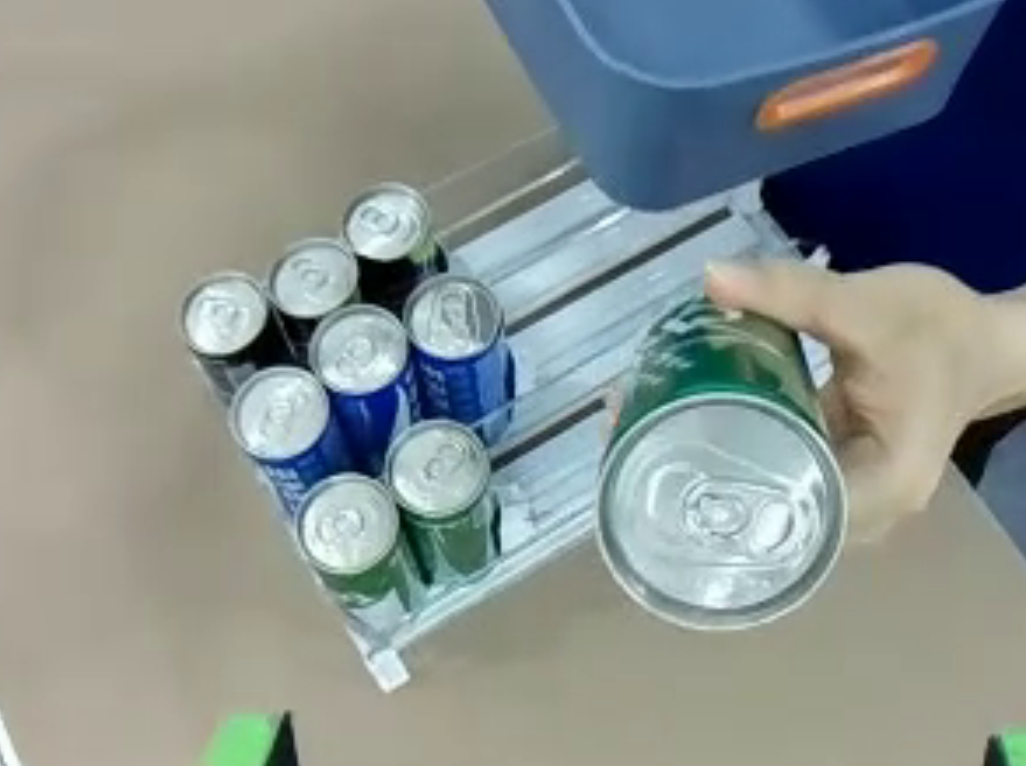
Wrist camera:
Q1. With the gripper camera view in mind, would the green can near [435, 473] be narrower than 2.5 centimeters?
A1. No

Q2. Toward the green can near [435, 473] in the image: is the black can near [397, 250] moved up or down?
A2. Down

